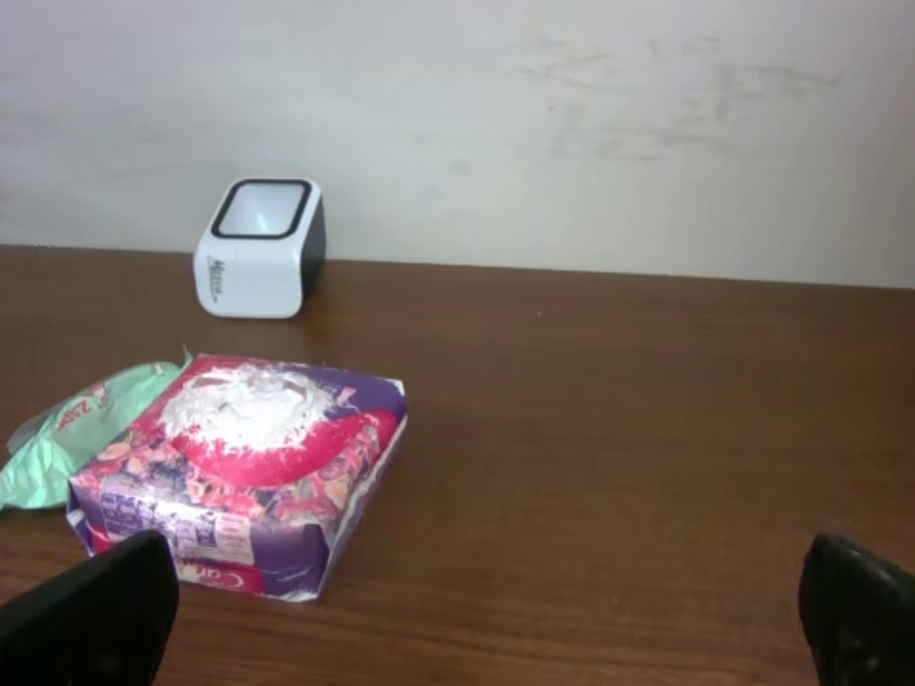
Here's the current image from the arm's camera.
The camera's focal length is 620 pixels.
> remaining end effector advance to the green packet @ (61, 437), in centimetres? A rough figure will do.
20
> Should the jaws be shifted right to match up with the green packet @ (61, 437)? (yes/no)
No
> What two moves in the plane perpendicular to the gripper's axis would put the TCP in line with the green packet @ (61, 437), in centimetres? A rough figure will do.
left by 22 / down by 11
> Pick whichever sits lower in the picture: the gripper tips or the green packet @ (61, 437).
The gripper tips
